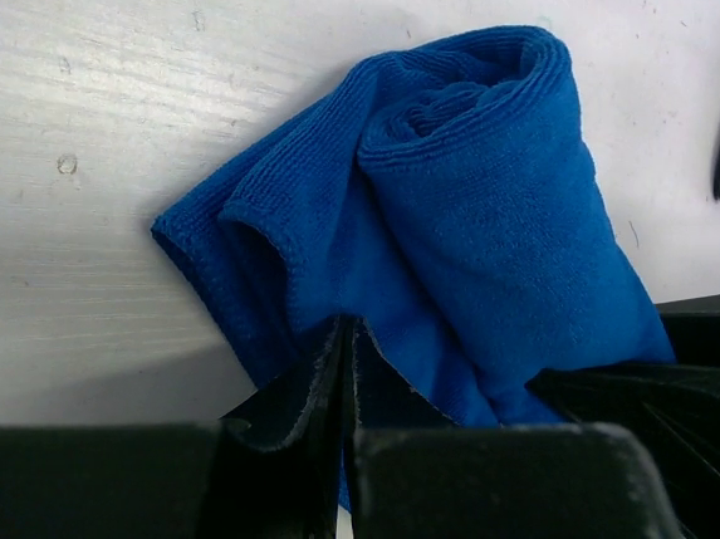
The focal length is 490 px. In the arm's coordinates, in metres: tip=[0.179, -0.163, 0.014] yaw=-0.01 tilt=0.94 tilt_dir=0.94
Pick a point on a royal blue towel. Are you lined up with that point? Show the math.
Royal blue towel: pixel (426, 202)
Going straight down, the gripper lands at: (328, 314)
Error right in the picture ≈ 0.009 m
Error up in the picture ≈ 0.037 m
Picture right, in the arm's axes = (cos(yaw), sin(yaw)) = (cos(-0.01), sin(-0.01)) = (1.000, -0.010)
Picture up, in the arm's axes = (-sin(yaw), cos(yaw)) = (0.010, 1.000)
Move = error right × picture right + error up × picture up = 0.009 × (1.000, -0.010) + 0.037 × (0.010, 1.000) = (0.009, 0.037) m
Target = tip + move = (0.179, -0.163) + (0.009, 0.037) = (0.188, -0.126) m
Length of the move = √(0.009² + 0.037²) = 0.038 m
Lined up (within 0.02 m)? 0.038 ≥ 0.02, so no
